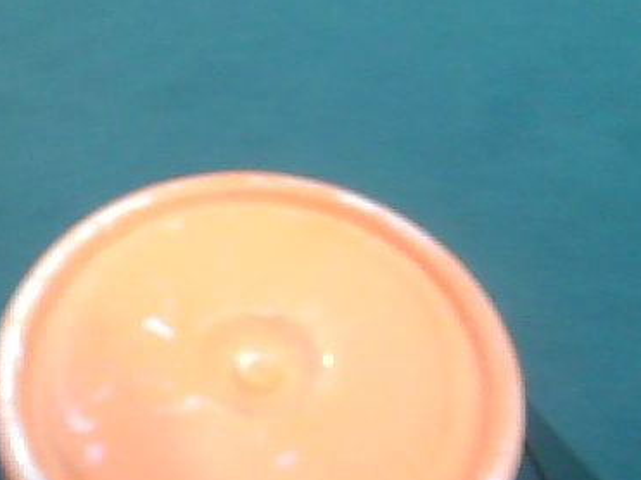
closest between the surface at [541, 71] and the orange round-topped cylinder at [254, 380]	orange round-topped cylinder at [254, 380]
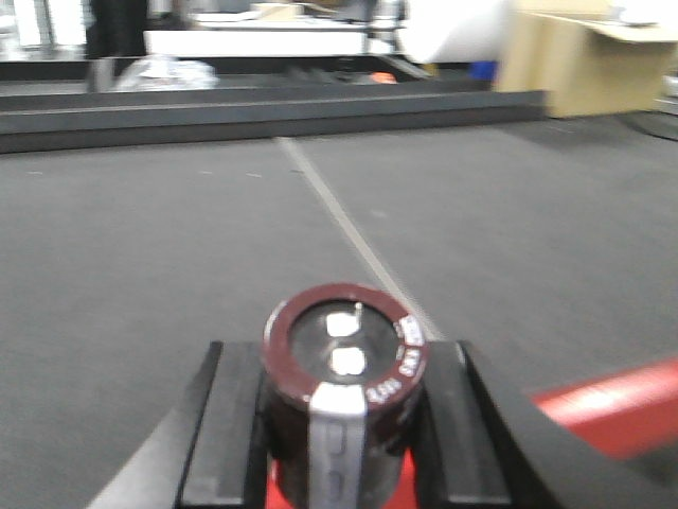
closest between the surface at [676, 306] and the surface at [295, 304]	surface at [295, 304]
